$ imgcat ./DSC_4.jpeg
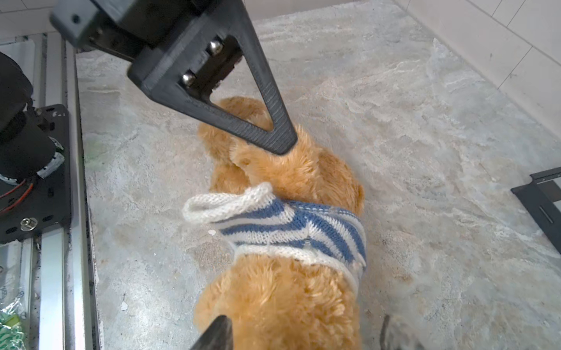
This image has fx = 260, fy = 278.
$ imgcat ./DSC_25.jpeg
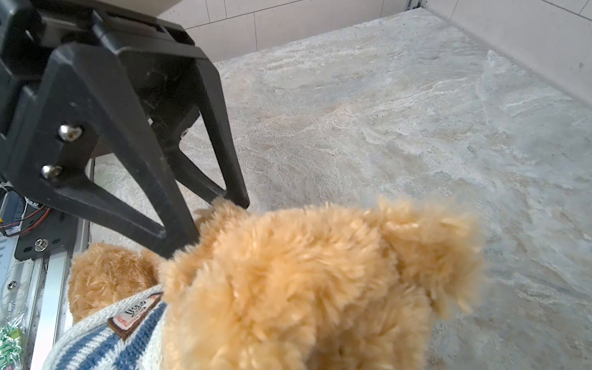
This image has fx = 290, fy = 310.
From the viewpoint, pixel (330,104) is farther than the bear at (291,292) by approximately 427 millimeters.
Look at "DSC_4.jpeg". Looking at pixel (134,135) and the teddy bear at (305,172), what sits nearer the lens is the teddy bear at (305,172).
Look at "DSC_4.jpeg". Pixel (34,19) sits 525 millimeters from the camera.
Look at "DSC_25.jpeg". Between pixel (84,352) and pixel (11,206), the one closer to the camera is pixel (84,352).
